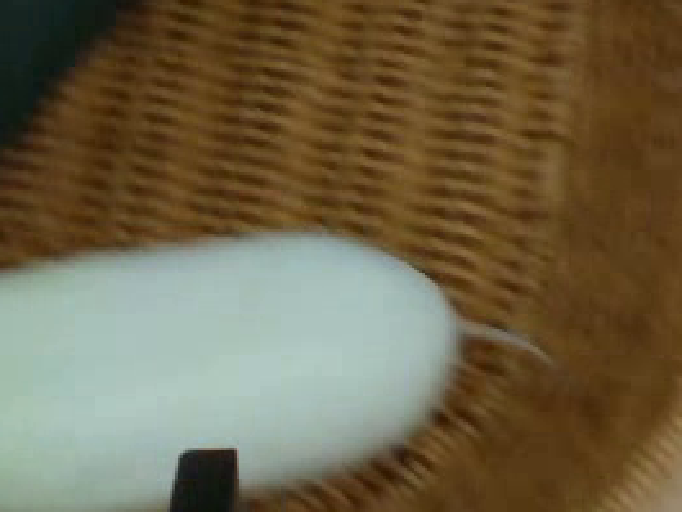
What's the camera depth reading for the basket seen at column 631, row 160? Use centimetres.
39.0 cm
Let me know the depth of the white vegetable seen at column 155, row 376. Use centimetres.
32.3 cm
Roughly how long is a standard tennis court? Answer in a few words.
About 24 metres (78 feet)
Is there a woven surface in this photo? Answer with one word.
Yes
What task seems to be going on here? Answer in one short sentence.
The gripper seems to be reaching for a pale, long object on a wicker surface, perhaps to pick it up.
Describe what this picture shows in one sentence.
A long, pale, rounded object with a thin tail at its tip lies on a brown wicker surface, with a dark shape in the top left corner and a small black piece at the bottom edge.
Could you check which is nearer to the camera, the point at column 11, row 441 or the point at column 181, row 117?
the point at column 11, row 441
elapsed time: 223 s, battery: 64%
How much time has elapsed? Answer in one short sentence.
The elapsed time is 223 seconds.
